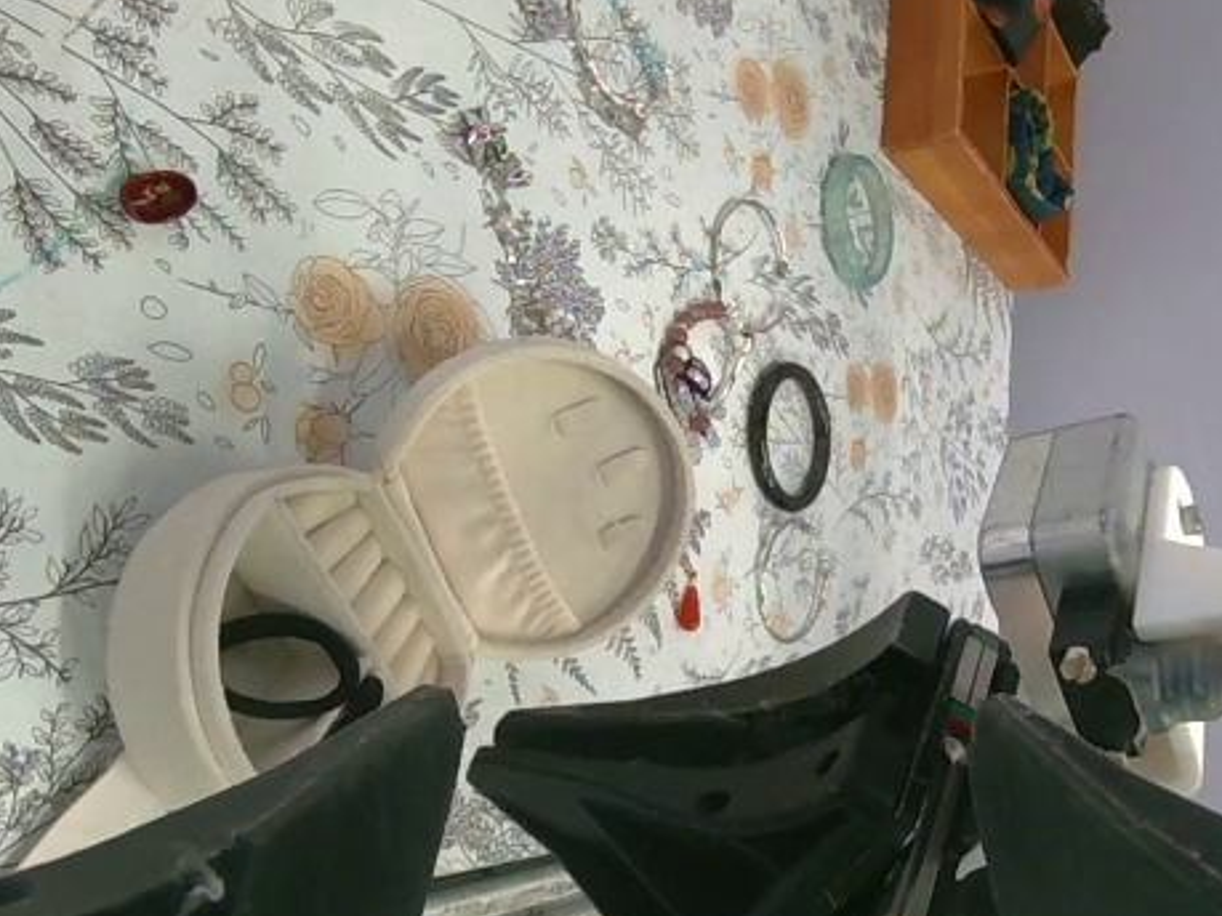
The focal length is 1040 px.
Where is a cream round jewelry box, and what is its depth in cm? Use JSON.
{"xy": [517, 520], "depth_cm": 32.2}
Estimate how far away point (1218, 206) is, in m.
0.837
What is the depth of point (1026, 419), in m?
0.903
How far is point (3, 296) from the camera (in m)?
0.236
